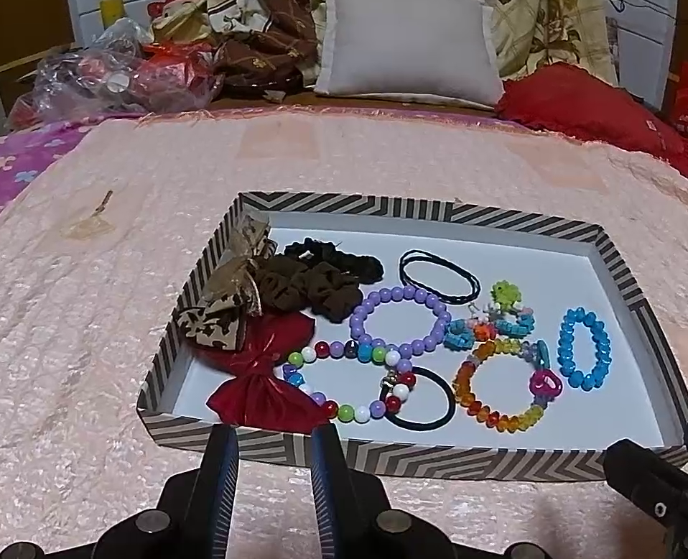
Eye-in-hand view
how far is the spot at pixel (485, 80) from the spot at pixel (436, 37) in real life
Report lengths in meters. ~0.142 m
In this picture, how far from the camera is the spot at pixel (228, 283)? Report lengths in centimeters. ~25.0 cm
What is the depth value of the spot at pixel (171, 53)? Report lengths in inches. ~32.3 in
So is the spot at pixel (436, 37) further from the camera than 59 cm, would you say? yep
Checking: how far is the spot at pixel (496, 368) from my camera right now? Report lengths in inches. ~10.7 in
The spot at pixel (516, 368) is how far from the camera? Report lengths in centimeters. ~27.2 cm
